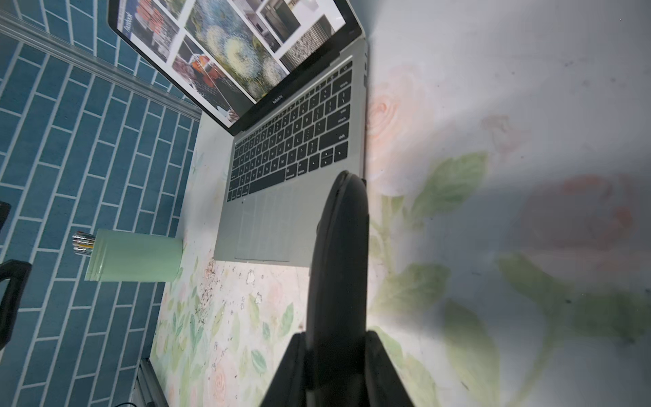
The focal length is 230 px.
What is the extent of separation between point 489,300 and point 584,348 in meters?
0.04

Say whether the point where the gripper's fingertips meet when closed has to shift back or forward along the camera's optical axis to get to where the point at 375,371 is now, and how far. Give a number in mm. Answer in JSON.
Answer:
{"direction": "back", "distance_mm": 31}

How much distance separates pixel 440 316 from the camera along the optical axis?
13.9 centimetres

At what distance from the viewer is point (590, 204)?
10.5cm

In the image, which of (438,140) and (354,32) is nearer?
(438,140)

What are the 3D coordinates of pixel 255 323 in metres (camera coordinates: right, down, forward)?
(-0.089, 0.130, 0.280)

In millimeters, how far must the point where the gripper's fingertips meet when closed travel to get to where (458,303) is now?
85

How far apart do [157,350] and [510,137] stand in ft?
2.46

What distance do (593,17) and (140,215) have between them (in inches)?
34.87

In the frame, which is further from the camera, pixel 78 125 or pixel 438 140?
pixel 78 125

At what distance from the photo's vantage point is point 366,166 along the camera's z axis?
20.3 cm

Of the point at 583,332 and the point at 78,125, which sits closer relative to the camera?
the point at 583,332

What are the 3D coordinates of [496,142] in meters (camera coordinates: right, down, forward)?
(0.101, -0.037, 0.136)

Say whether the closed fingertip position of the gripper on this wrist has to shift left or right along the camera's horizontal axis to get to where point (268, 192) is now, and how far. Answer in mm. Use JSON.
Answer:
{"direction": "left", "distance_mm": 81}

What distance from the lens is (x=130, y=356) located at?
0.63 m

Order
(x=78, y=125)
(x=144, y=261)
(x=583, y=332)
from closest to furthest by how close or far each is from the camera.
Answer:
(x=583, y=332) → (x=144, y=261) → (x=78, y=125)

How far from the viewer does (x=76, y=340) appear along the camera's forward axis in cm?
55.7

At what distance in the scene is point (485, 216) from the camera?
133 mm

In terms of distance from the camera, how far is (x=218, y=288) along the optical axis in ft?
1.23

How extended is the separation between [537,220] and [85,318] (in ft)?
2.90

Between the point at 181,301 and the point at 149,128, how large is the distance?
51.4cm

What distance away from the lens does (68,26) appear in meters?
0.53

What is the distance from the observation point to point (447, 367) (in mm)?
131

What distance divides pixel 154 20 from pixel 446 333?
1.432 feet

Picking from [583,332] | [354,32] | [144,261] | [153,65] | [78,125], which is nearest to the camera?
[583,332]

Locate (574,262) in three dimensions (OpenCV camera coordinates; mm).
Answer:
(113, 22, 104)

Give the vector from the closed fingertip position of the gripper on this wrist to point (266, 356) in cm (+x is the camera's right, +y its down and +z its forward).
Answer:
(-6.8, 10.1, 15.6)
